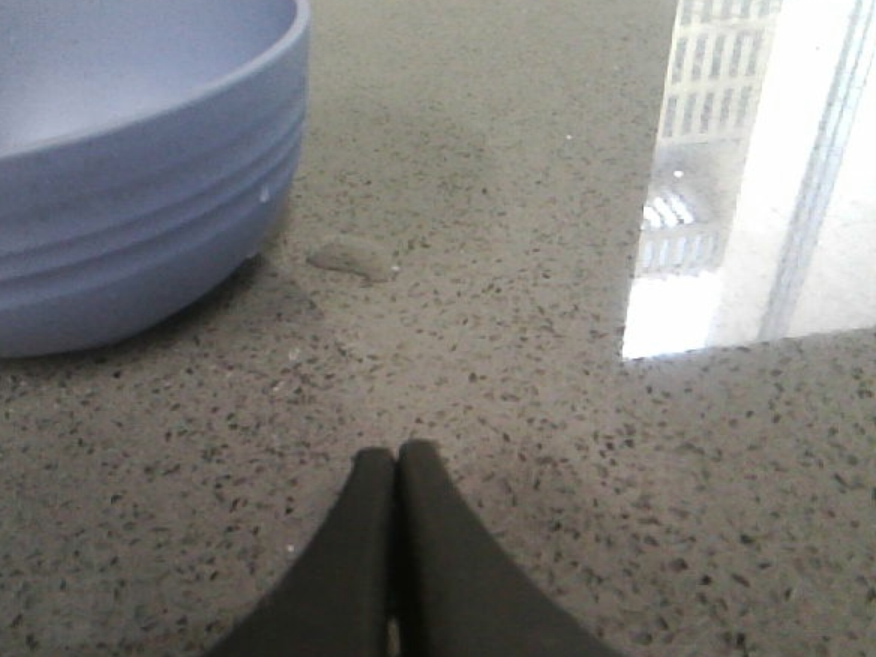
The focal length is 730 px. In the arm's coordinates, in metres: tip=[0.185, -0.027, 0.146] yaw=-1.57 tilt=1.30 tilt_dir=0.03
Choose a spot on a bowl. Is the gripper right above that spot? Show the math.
Bowl: pixel (96, 150)
Where the gripper would land: (423, 611)
Error right in the image ≈ -0.052 m
Error up in the image ≈ 0.051 m
Image right, in the arm's axes = (cos(yaw), sin(yaw)) = (cos(-1.57), sin(-1.57)) = (0.001, -1.000)
Image up, in the arm's axes = (-sin(yaw), cos(yaw)) = (1.000, 0.001)
Move = error right × image right + error up × image up = -0.052 × (0.001, -1.000) + 0.051 × (1.000, 0.001) = (0.051, 0.052) m
Target = tip + move = (0.185, -0.027) + (0.051, 0.052) = (0.236, 0.025) m
Distance to move = √(0.051² + 0.052²) = 0.073 m
Lined up (within 0.02 m)? 0.073 ≥ 0.02, so no
